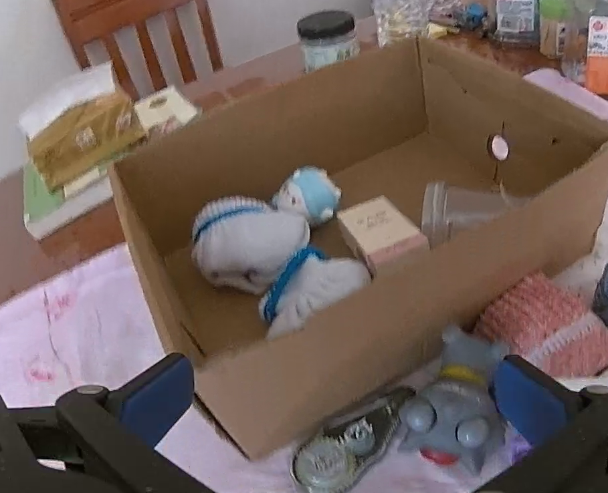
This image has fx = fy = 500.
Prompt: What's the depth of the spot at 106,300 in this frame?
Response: 39.3 cm, roughly.

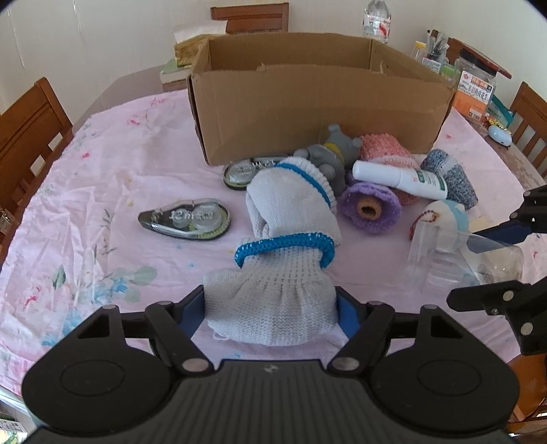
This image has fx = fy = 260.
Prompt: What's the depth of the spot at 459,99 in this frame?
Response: 35.6 cm, roughly.

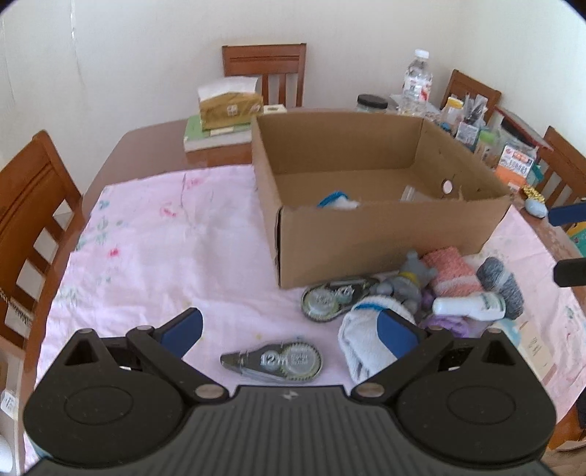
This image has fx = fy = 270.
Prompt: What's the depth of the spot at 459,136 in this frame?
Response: 53.9 cm, roughly.

